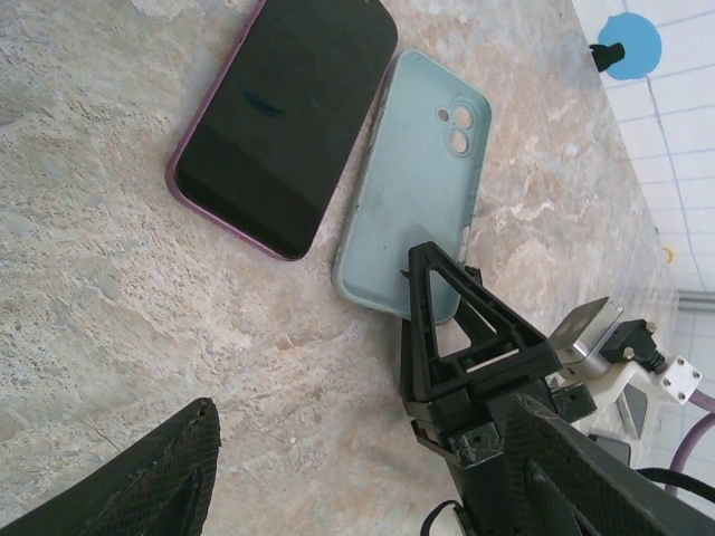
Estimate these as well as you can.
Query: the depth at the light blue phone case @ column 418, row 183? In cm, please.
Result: I'd estimate 26.4 cm.
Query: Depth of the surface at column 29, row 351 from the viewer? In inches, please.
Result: Close to 5.5 in.
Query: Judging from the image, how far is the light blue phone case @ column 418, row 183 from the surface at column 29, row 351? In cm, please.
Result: I'd say 20.5 cm.
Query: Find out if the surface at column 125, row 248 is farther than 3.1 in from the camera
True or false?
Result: True
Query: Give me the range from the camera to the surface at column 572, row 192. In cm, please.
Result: That's 44.8 cm.
